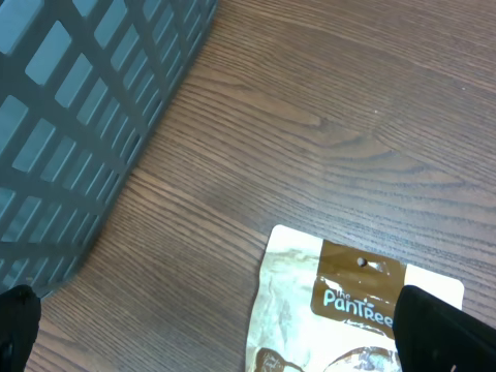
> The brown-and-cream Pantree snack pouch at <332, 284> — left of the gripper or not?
No.
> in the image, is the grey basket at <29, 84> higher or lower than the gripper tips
Higher.
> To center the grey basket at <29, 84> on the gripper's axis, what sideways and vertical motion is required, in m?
Left by 0.075 metres; up by 0.050 metres.
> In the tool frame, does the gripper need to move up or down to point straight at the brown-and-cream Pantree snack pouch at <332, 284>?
Down.
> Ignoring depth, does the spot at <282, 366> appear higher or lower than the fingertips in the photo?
Lower.
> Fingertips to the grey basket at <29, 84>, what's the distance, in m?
0.115 metres.
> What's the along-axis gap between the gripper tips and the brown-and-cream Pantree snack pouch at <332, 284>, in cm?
13.3 centimetres.
